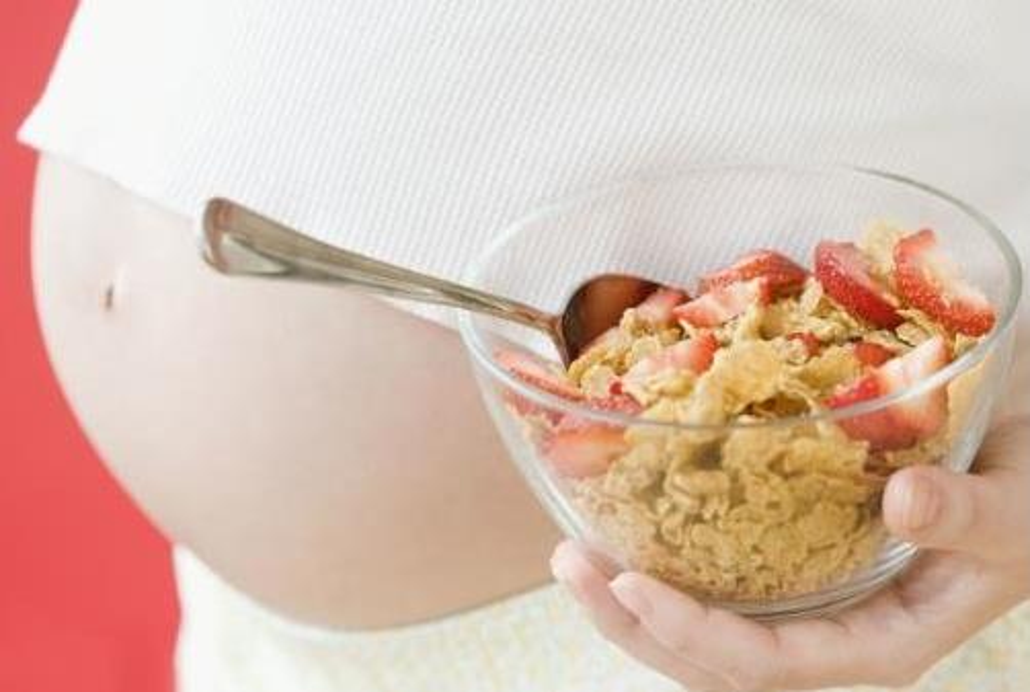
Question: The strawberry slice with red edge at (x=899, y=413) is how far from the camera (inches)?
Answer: 25.1 in

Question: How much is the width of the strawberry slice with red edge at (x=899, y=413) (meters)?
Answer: 0.021 m

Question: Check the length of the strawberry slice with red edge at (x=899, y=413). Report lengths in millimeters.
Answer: 32 mm

